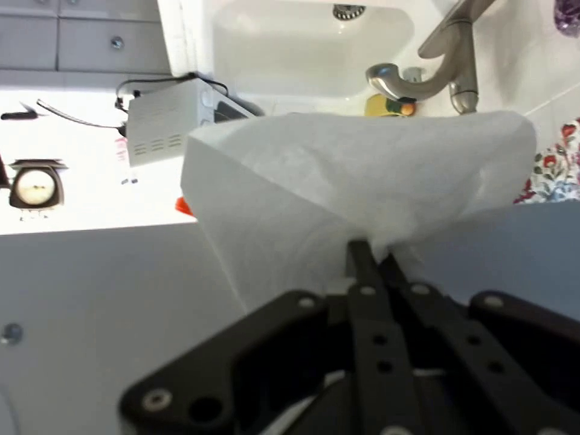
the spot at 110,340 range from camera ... 17cm.
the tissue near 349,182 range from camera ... 17cm.
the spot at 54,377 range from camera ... 17cm.
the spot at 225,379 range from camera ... 9cm.
